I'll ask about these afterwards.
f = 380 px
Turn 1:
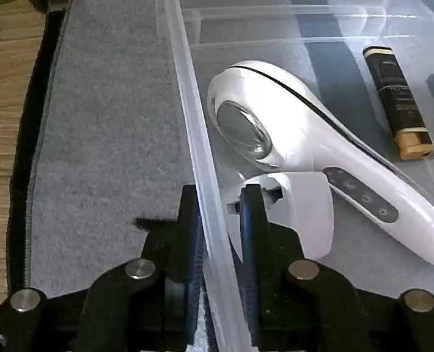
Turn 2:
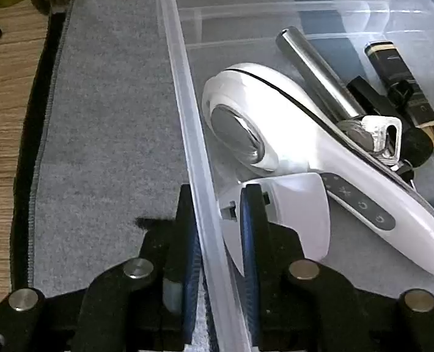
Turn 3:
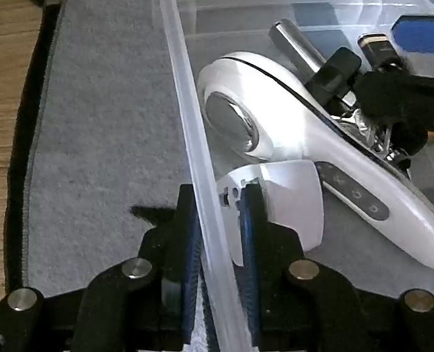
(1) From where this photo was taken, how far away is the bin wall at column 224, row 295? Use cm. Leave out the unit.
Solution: 9.6
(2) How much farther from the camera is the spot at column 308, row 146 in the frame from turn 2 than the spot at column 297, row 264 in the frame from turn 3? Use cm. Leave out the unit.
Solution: 7.0
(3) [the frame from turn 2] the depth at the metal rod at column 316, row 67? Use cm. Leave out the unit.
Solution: 19.6
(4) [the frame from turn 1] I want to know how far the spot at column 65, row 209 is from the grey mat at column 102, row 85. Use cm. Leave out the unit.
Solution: 7.3
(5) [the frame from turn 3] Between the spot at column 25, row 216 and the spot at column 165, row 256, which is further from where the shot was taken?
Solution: spot at column 25, row 216
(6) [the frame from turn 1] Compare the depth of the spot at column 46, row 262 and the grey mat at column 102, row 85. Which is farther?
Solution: grey mat at column 102, row 85
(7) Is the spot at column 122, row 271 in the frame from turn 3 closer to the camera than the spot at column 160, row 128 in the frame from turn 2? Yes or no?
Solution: Yes.
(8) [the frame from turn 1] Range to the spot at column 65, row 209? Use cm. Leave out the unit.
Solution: 17.1
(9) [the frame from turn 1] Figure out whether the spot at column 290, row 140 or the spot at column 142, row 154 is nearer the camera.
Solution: spot at column 290, row 140
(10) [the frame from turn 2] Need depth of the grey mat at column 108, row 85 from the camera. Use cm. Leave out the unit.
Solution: 20.1
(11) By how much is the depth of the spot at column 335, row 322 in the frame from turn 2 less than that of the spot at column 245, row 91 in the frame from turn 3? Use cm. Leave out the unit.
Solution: 8.5
